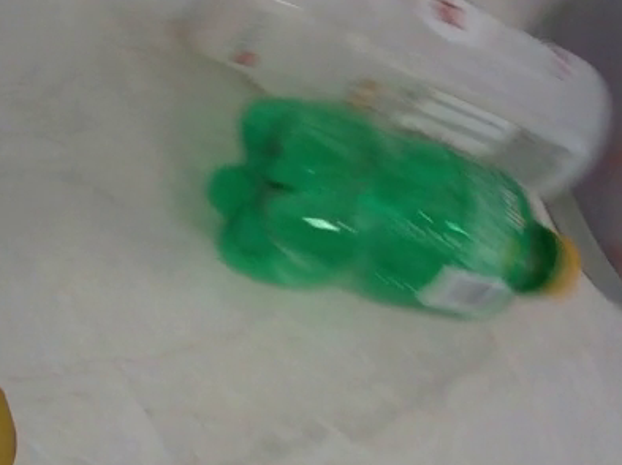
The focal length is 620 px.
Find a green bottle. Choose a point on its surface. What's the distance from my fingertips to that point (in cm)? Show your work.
Where the fingertips would meet: at (323, 418), depth ≈ 9.3 cm
Green bottle: at (336, 198), depth ≈ 18.3 cm
Forward = object depth - fingertip depth = 18.3 - 9.3 = 9.0 cm
Right of the fingertips ≈ 0.4 cm
Down from the fingertips ≈ -3.1 cm
Straight-line distance = √(forward² + right² + down²) = √(9.0² + 0.4² + (-3.1)²) = 9.5 cm
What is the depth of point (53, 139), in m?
0.192
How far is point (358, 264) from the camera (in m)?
0.195
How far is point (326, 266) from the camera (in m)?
0.192
